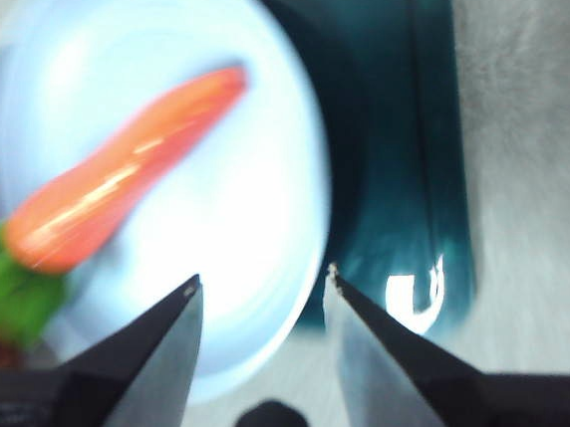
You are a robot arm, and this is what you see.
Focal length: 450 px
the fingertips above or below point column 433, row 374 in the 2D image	above
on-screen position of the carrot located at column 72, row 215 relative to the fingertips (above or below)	above
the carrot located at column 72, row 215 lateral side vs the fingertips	left
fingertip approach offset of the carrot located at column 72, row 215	9.7 centimeters
